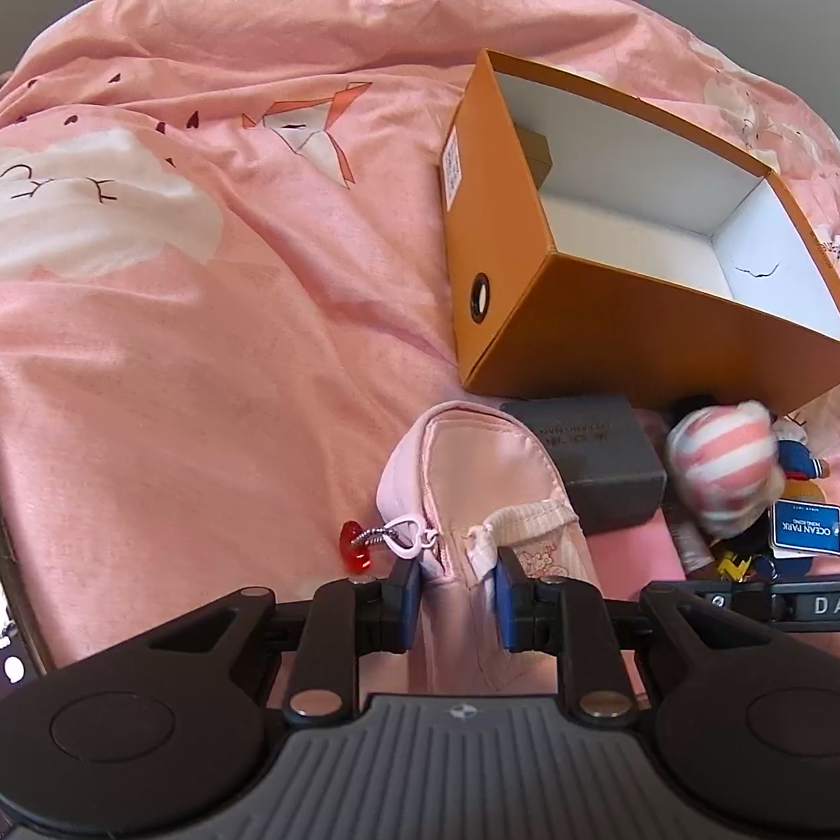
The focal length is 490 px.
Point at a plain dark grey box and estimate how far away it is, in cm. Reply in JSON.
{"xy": [612, 472], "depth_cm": 23.0}
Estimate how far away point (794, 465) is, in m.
0.301
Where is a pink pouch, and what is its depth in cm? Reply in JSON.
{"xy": [473, 484], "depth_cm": 16.3}
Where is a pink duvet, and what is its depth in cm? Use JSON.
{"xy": [190, 287], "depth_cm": 17.8}
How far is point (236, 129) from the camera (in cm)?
27.9
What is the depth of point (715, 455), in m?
0.223
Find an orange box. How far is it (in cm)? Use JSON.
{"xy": [609, 303], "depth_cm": 21.2}
